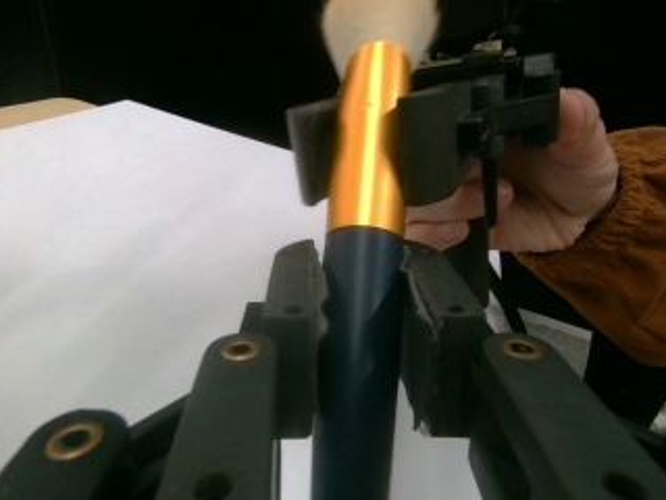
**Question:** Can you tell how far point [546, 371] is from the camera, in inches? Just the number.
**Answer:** 2.6

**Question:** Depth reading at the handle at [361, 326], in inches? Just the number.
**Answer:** 3.3

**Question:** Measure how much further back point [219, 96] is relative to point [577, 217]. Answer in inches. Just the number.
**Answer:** 32.3

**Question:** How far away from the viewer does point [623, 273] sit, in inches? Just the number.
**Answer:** 9.6

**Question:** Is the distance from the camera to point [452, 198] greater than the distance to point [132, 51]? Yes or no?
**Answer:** no

